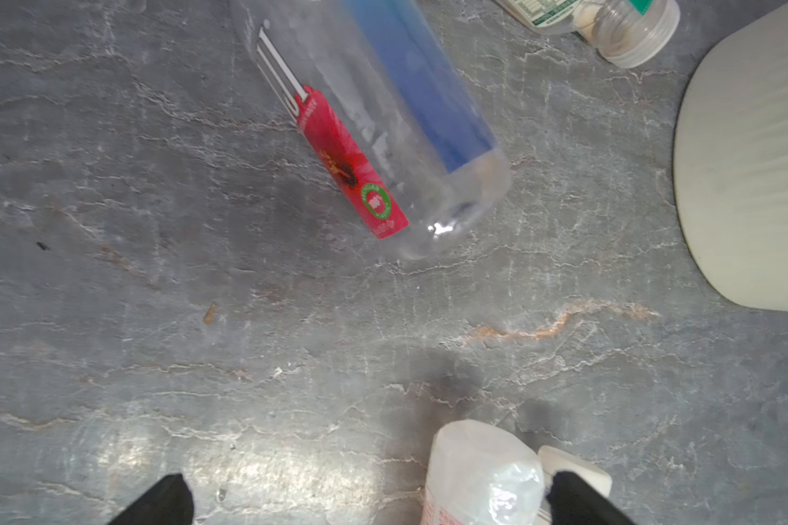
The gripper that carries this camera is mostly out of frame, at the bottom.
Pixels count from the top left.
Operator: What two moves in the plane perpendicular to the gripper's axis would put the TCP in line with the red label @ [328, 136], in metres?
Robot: Left 0.012 m and up 0.074 m.
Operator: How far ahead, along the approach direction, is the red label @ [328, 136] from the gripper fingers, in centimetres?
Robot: ~10.2 cm.
